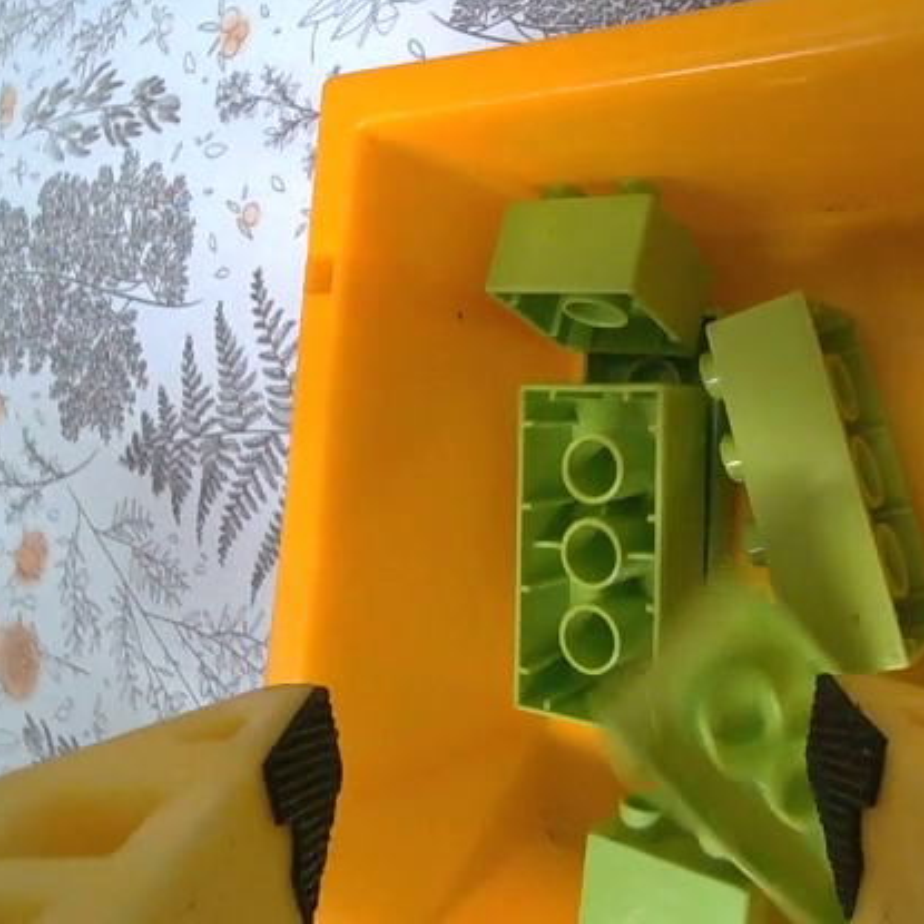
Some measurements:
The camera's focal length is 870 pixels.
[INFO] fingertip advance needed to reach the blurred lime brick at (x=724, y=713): 3.0cm
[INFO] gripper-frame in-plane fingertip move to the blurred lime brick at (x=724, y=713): right 2.4cm / down 3.0cm
